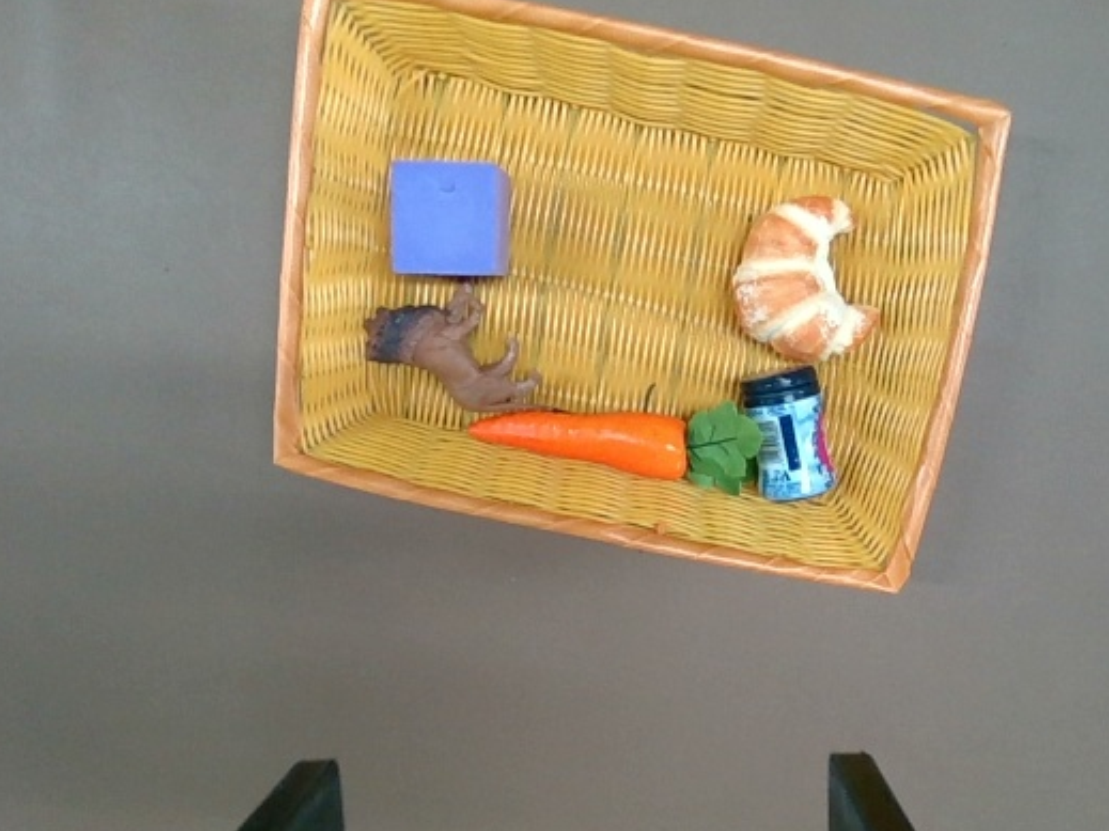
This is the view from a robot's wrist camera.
Q1. How far from the croissant located at [800, 276] is the small dark jar located at [787, 436]? Roughly is fine.
A1. 9 cm

Q2. How wide is the purple cube located at [449, 214] where the fingers would close on it? Roughly is fine.
A2. 7 cm

Q3. how far is it the yellow tray located at [304, 227] to the carrot located at [578, 436]
Roughly is fine.
A3. 20 cm

